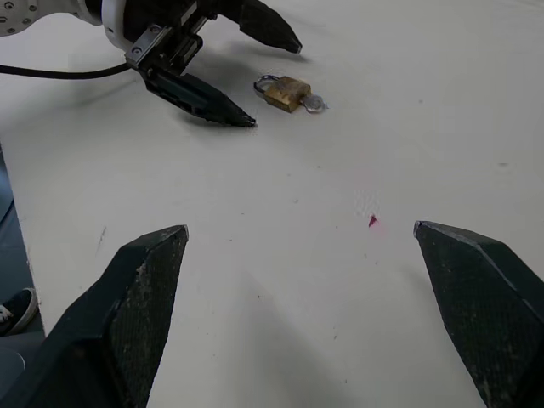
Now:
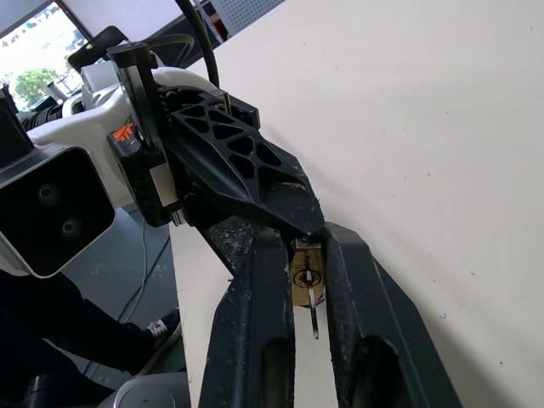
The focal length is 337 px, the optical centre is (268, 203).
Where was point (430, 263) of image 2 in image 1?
[282, 166]
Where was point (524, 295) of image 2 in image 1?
[352, 180]
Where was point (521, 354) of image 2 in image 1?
[349, 222]
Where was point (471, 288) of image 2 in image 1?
[314, 181]
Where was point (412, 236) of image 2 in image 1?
[267, 147]
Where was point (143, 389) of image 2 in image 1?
out of view
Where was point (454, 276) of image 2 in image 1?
[301, 174]
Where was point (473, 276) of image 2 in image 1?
[316, 172]
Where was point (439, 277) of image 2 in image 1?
[289, 176]
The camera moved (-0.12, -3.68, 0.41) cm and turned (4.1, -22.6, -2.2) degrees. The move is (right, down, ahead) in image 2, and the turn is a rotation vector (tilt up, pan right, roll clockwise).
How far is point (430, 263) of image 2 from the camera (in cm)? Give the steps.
Match in image 1: (282, 166)
Lens distortion: small
With the camera's turn undone = (282, 166) rotated by (-4.1, 22.6, 2.2) degrees = (426, 191)
Parallax in y = 191 − 263 = -72 px
Pixels from centre = 191 − 203 = -12 px
Depth = (focal length × move down − pixels from centre × move ahead) / parallax = (337 × (-3.68) − (-12) × 0.41) / (-72) = (-1240.16 − (-4.92)) / (-72) = -1235.24 / (-72) = 17.2 cm
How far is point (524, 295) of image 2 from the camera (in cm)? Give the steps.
Match in image 1: (352, 180)
Lens distortion: small
With the camera's turn undone = (352, 180) rotated by (-4.1, 22.6, 2.2) degrees = (518, 209)
Parallax in y = 209 − 295 = -86 px
Pixels from centre = 209 − 203 = 6 px
Depth = (focal length × move down − pixels from centre × move ahead) / parallax = (337 × (-3.68) − 6 × 0.41) / (-86) = (-1240.16 − 2.46) / (-86) = -1242.62 / (-86) = 14.4 cm
